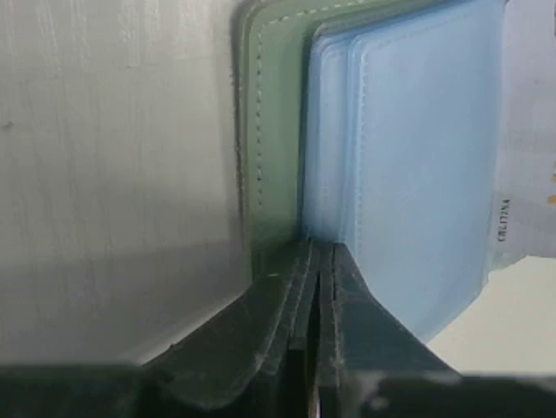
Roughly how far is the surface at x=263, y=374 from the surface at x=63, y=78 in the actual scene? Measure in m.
0.059 meters

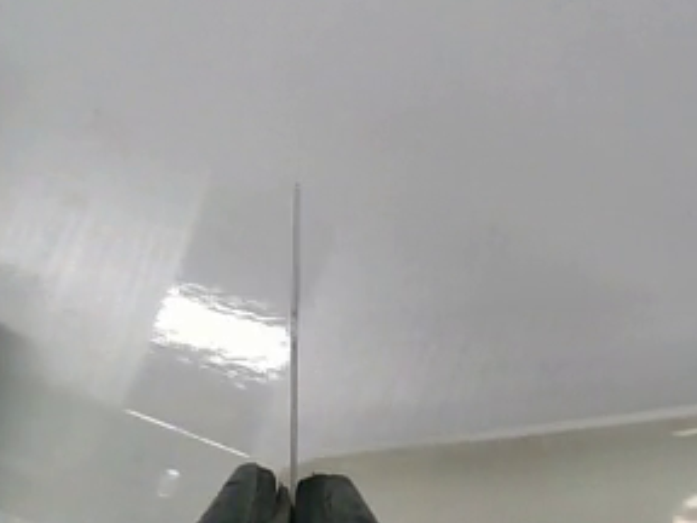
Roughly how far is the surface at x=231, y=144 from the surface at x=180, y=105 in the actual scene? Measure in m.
0.024 meters

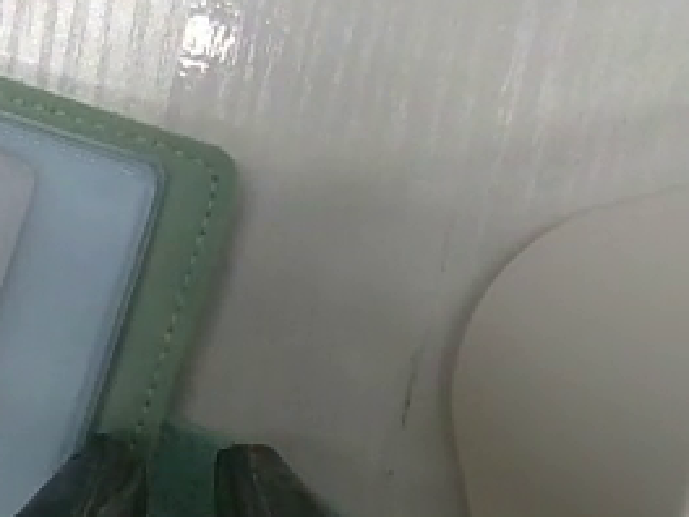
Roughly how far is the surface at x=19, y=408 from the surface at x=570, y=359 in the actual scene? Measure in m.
0.077 meters

